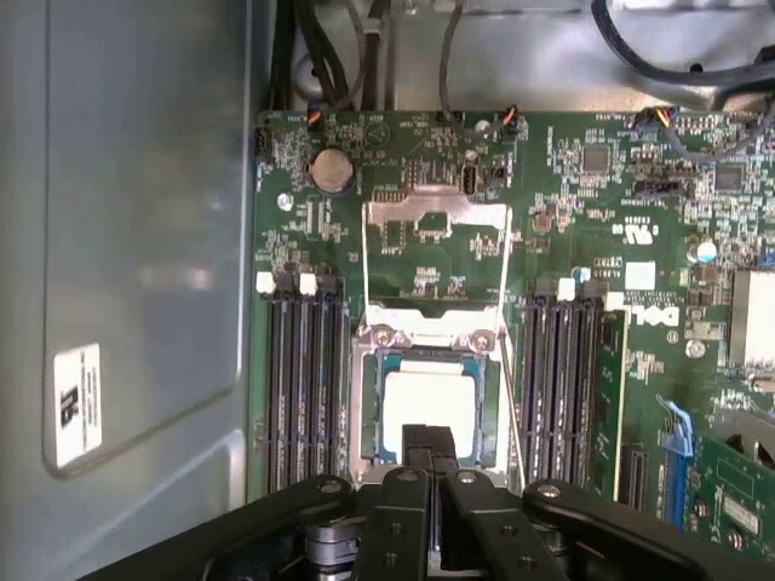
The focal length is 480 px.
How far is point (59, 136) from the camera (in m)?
0.11
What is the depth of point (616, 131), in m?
0.22
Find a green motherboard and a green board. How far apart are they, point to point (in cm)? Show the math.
Green motherboard: at (563, 230), depth ≈ 22.1 cm
Green board: at (566, 172), depth ≈ 22.0 cm
Gap in the image plane ≈ 2.7 cm
Depth gap = 22.1 - 22.0 = 0.1 cm
Distance = √(gap in the image plane² + depth gap²) = √(2.7² + 0.1²) = 2.7 cm
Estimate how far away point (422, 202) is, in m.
0.22
